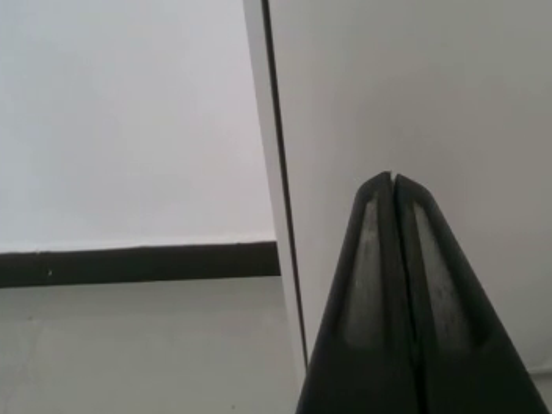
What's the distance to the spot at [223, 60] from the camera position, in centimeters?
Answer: roughly 54.8 cm
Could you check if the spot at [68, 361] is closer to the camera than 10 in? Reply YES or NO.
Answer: NO
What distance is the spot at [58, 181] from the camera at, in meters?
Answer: roughly 0.671 m
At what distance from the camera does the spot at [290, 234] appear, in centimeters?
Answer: roughly 33.3 cm
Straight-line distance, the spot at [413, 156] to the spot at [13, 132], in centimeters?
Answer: roughly 50.2 cm
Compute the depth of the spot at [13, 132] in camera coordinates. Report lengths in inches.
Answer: roughly 24.7 in
